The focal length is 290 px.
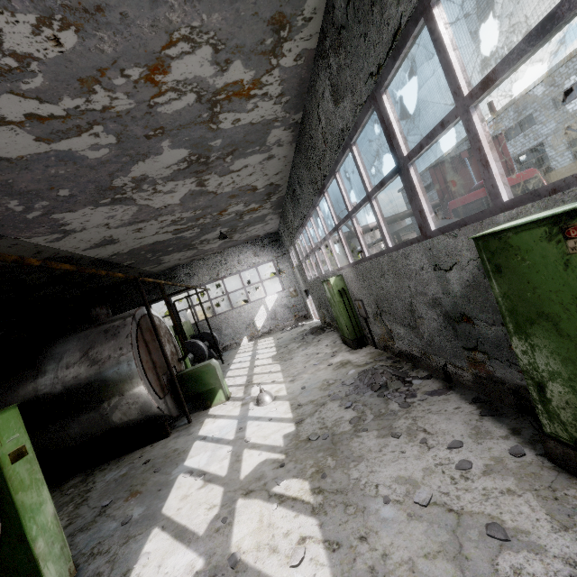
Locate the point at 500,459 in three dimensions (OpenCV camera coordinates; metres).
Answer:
(2.40, 1.93, 3.26)

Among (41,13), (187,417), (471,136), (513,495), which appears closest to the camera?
(513,495)

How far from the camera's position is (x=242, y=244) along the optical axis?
21172mm

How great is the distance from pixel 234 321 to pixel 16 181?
15.5 metres

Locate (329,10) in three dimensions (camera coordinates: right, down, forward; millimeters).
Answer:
(683, -4632, 4805)

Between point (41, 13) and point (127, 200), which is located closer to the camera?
point (41, 13)

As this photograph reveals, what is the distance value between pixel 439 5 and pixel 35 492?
7587mm

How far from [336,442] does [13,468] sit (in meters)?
4.42

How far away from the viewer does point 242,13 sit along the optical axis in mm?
4500

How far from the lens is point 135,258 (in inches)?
593

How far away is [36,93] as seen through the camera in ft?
14.9

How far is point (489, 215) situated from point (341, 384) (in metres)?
5.01

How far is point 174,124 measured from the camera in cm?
637

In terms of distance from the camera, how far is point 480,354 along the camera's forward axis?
4250 mm

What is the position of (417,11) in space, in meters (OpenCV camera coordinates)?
(1.45, -3.11, 3.23)

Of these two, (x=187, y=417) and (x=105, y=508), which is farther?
(x=187, y=417)

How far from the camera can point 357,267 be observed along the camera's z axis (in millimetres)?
7883

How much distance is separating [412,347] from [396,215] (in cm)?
1919

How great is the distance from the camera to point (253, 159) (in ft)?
30.2

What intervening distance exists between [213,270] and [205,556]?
18610mm

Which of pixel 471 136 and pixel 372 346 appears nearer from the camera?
pixel 471 136

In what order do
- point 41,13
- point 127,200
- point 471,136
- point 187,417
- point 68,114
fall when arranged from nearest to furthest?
point 471,136 → point 41,13 → point 68,114 → point 187,417 → point 127,200

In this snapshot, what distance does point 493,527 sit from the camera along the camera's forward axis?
2549 millimetres
